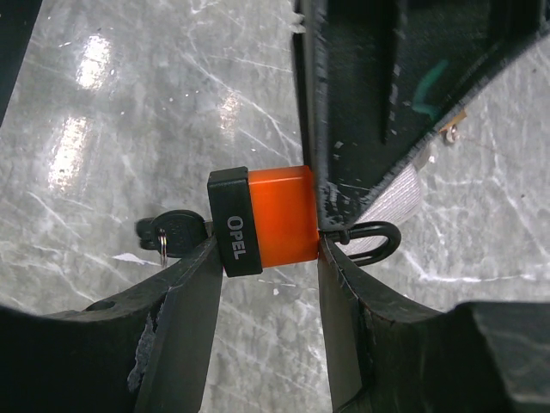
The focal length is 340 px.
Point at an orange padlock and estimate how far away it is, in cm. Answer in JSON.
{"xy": [279, 216], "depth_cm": 13.3}
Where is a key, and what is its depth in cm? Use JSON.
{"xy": [176, 233], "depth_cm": 14.3}
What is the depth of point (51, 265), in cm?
26.8
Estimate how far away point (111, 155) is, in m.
0.291
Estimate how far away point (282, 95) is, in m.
0.355
